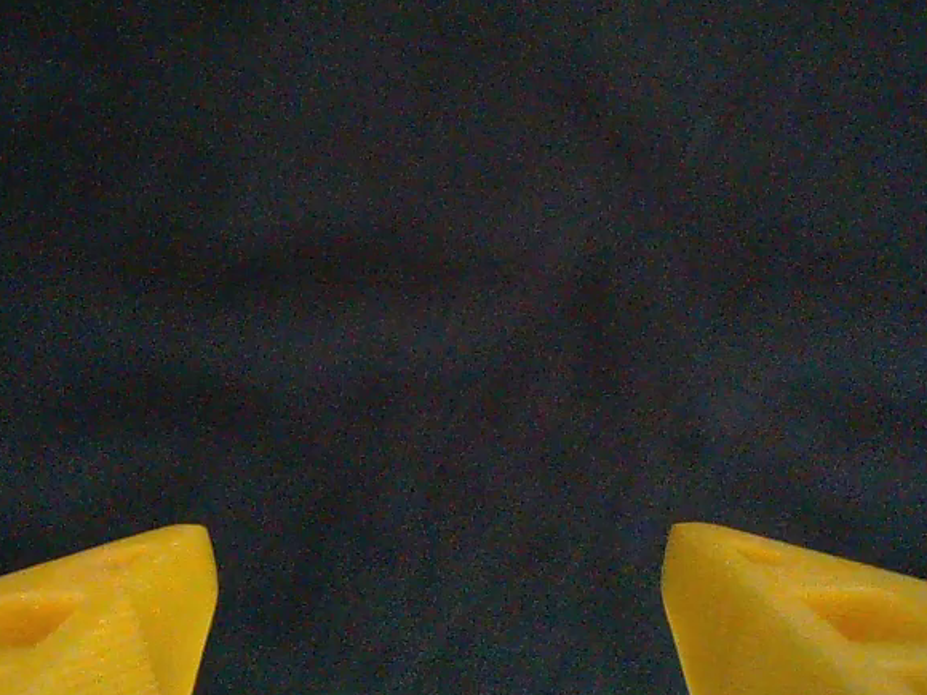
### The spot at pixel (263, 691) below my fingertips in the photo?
Yep.

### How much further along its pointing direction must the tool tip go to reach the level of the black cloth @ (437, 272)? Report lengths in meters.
0.047 meters.

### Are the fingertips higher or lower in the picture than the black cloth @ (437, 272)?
Lower.

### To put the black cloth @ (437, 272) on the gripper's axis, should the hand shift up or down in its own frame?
Up.

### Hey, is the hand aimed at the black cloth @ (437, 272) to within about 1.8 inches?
Yep.

